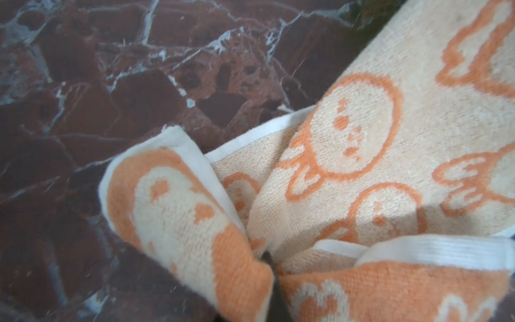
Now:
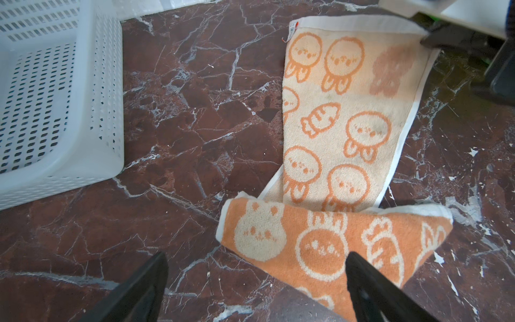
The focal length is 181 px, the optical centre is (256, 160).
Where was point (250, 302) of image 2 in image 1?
out of view
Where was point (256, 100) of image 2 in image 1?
[199, 72]
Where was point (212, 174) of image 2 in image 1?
[85, 246]
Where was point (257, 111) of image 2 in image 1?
[200, 98]
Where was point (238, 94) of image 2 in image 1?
[162, 56]
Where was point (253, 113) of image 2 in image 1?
[189, 102]
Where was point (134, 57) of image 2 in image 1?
out of view
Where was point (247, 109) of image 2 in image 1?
[177, 92]
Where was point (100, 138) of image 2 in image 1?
out of view
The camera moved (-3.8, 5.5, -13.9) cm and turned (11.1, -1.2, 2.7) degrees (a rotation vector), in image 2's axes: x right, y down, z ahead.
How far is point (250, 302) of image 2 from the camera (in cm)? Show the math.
Match in image 1: out of view, so can't triangulate
Depth ≈ 18.7 cm
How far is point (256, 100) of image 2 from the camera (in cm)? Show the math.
Match in image 1: (199, 72)
Lens distortion: small, but non-square pixels can throw off triangulation
Depth ≈ 27.3 cm
